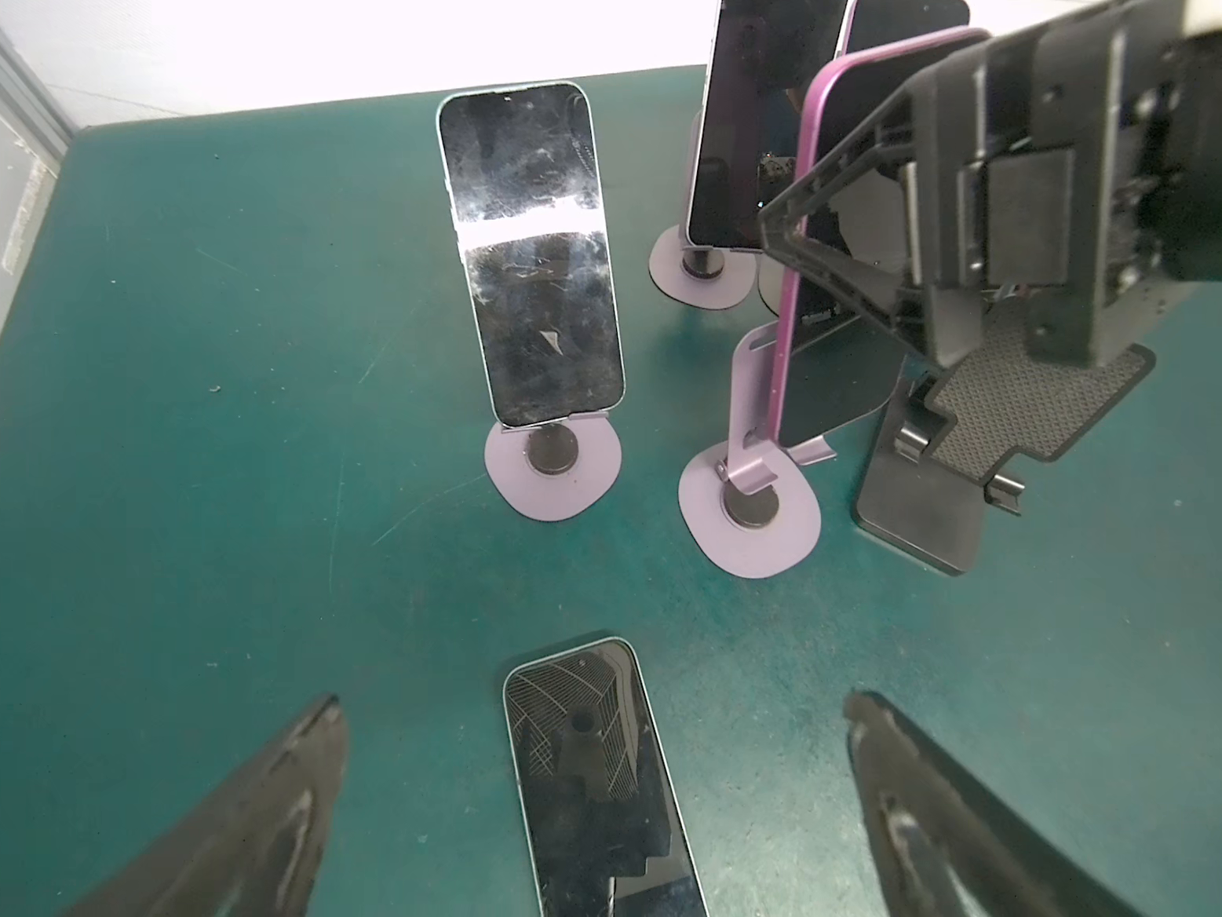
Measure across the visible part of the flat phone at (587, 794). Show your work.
True size ≈ 7.2 cm
Opposite edges: (522, 812), (667, 773)
Size in the image = √((667 - 522)² + (812 - 773)²) = 150 px
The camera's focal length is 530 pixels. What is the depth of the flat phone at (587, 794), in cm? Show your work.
Distance from the camera = focal length · true size / size in the image = 530 · 7.2 / 150 = 25.4 cm
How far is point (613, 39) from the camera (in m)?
0.53
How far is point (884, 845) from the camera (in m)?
0.09
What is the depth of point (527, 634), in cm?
29.0
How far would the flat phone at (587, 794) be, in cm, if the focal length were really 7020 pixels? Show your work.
Distance from the camera = focal length · true size / size in the image = 7020 · 7.2 / 150 = 337.0 cm
